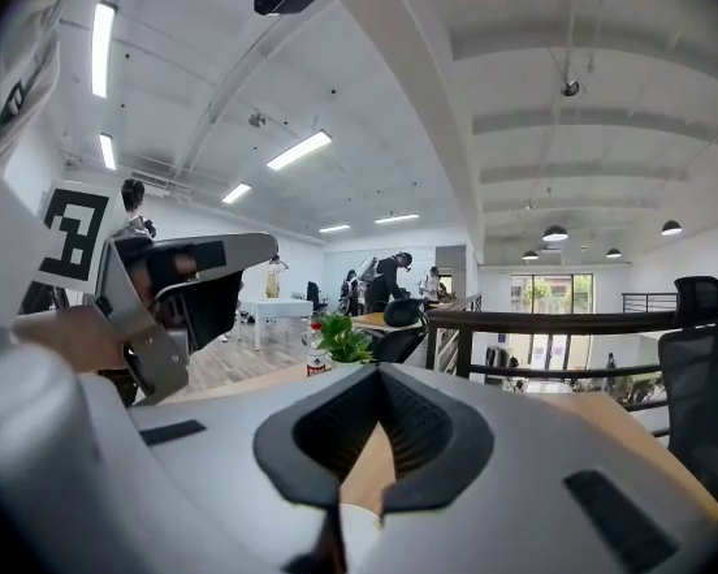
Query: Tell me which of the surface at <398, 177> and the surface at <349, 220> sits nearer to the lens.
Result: The surface at <398, 177>
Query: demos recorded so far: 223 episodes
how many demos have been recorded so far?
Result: 223 episodes
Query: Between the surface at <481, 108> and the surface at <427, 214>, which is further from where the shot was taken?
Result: The surface at <427, 214>
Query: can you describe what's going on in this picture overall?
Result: it's a wide fisheye view of a bright, white-walled indoor workspace, seen from just behind a grey and black gripper. several people are standing around in the background near tables and chairs, and there's a small leafy plant ahead. on the right, a dark railing looks out over a lower area with hanging lamps and tall glass doors.
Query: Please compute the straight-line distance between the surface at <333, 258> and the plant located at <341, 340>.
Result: 5.96 meters
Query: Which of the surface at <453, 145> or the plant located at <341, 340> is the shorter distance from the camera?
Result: The plant located at <341, 340>
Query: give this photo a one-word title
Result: workspace
